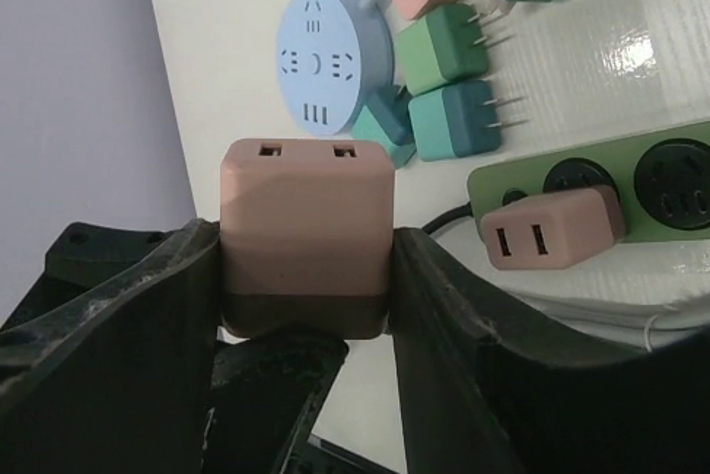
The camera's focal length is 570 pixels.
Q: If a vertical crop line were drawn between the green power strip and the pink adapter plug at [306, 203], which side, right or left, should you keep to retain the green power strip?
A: right
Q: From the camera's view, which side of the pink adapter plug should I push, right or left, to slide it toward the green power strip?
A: left
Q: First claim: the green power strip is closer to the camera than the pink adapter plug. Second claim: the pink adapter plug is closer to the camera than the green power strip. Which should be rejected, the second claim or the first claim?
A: the first claim
